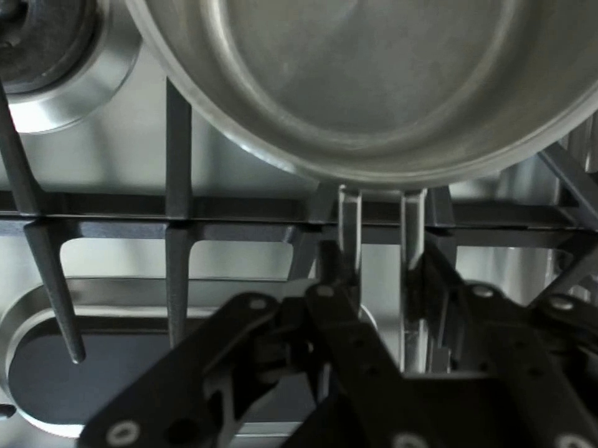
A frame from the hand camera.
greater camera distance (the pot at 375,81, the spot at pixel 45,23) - the spot at pixel 45,23
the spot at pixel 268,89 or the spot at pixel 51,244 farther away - the spot at pixel 51,244
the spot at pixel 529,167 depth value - 32 cm
